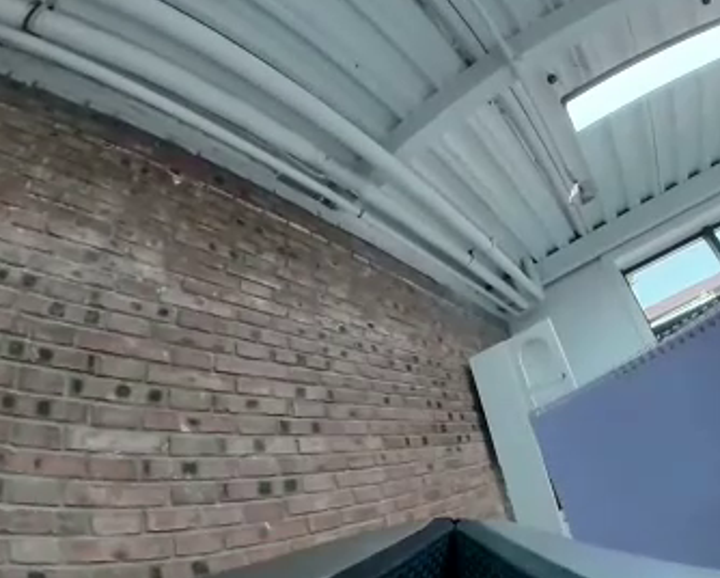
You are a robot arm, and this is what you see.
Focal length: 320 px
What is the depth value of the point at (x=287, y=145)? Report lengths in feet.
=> 4.3
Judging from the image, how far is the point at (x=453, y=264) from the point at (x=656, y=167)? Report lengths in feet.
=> 5.8
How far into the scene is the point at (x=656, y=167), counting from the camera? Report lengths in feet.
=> 5.8
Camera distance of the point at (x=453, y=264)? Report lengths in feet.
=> 6.9
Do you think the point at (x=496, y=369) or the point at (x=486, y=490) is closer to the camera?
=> point at (x=486, y=490)
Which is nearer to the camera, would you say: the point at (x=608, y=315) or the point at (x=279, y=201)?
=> point at (x=279, y=201)
